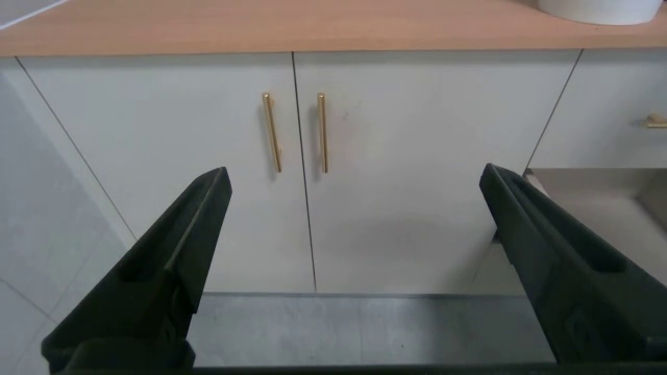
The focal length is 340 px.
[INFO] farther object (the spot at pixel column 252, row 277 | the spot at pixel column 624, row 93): The spot at pixel column 252, row 277
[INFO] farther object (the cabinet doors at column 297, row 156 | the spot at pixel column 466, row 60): The cabinet doors at column 297, row 156
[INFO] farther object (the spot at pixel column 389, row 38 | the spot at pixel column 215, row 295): The spot at pixel column 215, row 295
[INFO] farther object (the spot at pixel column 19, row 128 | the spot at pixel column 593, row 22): The spot at pixel column 19, row 128
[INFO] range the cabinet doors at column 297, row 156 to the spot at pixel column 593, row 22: 482 millimetres
